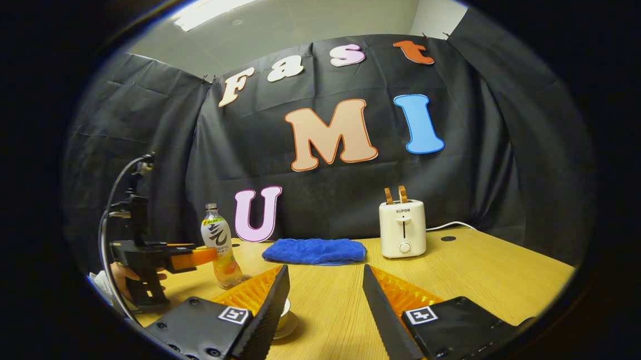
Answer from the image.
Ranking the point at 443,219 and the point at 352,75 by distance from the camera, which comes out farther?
point at 352,75
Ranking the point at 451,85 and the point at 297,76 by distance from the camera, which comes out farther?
point at 297,76
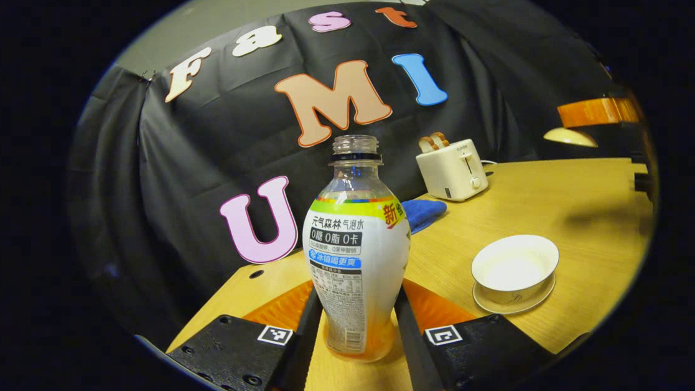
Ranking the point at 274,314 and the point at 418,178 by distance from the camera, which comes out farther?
point at 418,178
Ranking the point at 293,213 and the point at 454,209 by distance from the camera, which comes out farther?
point at 293,213
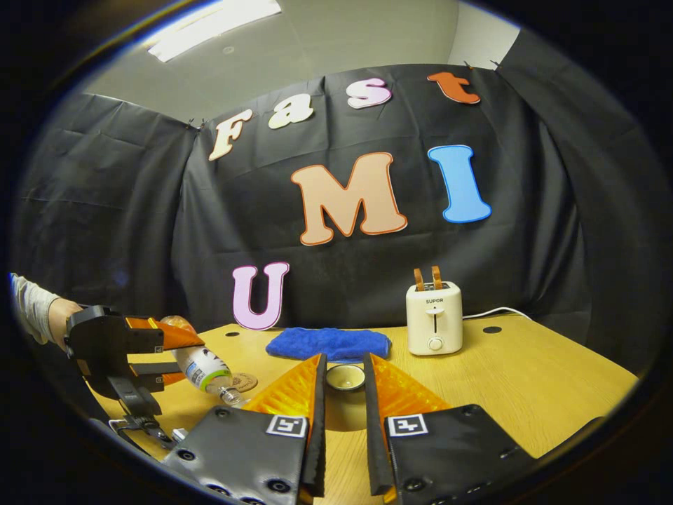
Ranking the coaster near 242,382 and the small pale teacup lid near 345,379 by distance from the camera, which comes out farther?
coaster
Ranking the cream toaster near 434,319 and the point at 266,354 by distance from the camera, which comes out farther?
point at 266,354
